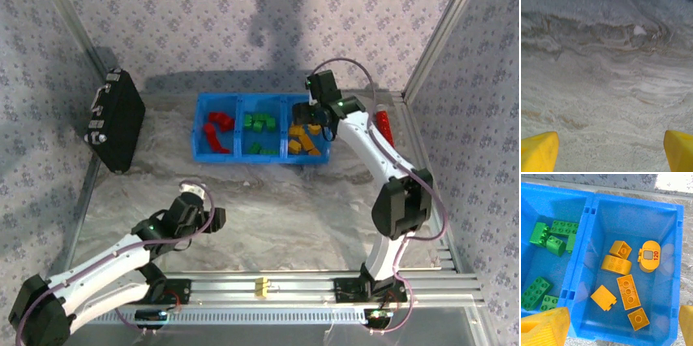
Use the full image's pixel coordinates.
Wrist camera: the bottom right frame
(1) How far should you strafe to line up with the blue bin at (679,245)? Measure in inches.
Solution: 3 to the right
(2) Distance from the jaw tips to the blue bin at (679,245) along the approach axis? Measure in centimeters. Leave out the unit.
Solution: 13
